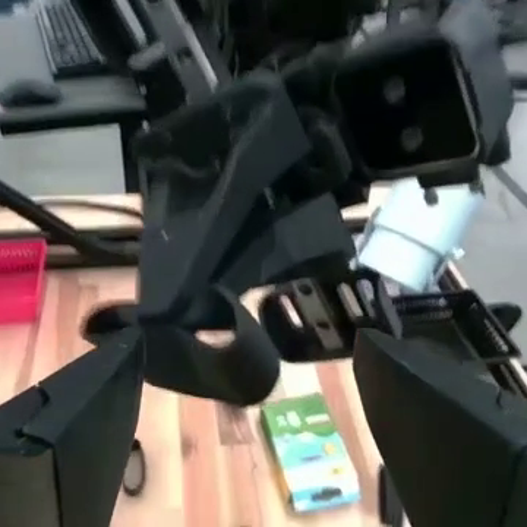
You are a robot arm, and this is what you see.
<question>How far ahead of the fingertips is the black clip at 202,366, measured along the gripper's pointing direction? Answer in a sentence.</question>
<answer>That'd be 0.8 cm.</answer>
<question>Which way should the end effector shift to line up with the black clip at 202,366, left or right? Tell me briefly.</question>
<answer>Left, I think.</answer>
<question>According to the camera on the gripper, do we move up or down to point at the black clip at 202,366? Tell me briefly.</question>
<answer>Looks like down.</answer>
